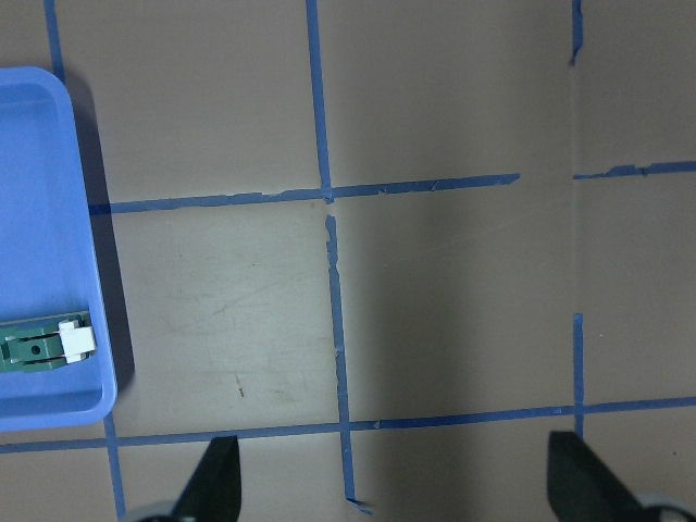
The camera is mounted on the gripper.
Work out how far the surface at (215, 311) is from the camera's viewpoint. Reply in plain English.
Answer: 50.0 cm from the camera.
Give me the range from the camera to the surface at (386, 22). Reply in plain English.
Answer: 46.3 cm, roughly.
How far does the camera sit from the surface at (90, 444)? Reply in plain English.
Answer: That's 51.9 cm.
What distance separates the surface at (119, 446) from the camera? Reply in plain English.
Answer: Around 52.0 cm.
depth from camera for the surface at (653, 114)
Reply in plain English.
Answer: The surface at (653, 114) sits about 47.8 cm away.
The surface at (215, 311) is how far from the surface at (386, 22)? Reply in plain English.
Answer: Approximately 31.9 cm.
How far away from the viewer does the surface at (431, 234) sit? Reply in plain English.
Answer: Around 49.2 cm.
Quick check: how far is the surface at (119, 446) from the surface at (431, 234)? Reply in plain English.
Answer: Just about 38.6 cm.
